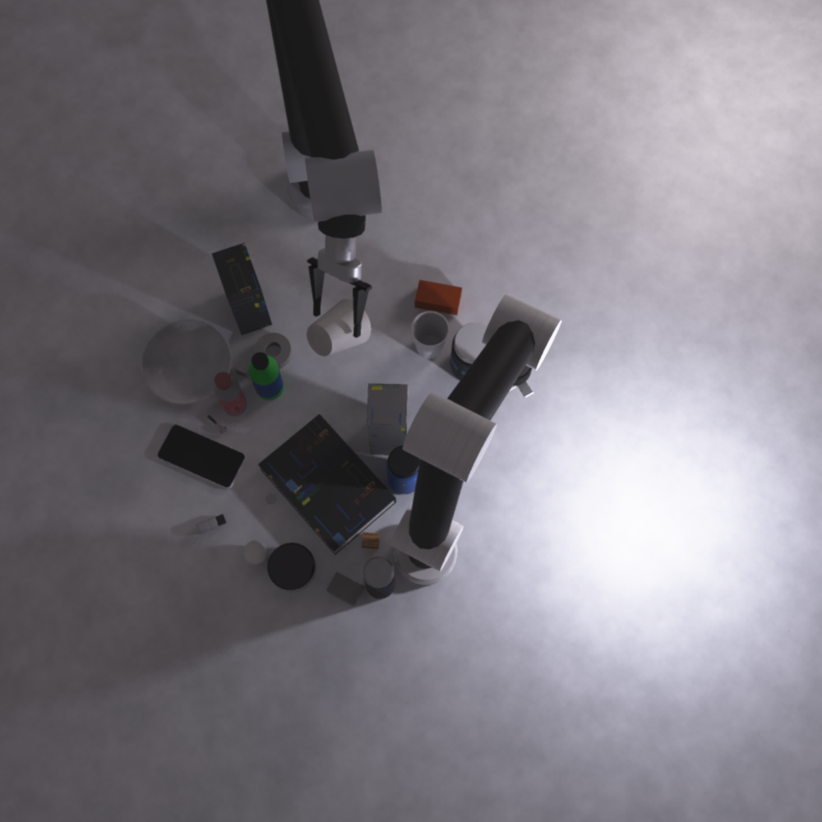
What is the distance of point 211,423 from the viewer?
1.981 m

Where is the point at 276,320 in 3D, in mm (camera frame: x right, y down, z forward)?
(-262, -177, 2049)

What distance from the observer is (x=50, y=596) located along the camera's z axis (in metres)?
1.878

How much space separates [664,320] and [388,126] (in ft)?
2.285

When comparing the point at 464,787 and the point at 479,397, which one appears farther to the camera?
the point at 464,787

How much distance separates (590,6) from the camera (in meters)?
2.285

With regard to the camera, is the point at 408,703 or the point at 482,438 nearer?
the point at 482,438

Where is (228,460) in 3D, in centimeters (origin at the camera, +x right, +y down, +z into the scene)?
(-33.9, 9.2, 195.0)

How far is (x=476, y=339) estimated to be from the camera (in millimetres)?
1913

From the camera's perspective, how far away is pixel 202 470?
1.944 meters

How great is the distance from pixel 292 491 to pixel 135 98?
0.931m

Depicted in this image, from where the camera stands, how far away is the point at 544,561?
190.0cm

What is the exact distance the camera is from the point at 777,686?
183.2cm

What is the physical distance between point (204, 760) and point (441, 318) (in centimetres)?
88.7

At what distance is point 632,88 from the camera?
222.0 centimetres

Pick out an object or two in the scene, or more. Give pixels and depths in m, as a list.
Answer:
- book (327, 483): 1.910 m
- jar (402, 471): 1.825 m

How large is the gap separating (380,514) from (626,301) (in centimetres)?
64.3

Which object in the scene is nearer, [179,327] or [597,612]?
[597,612]
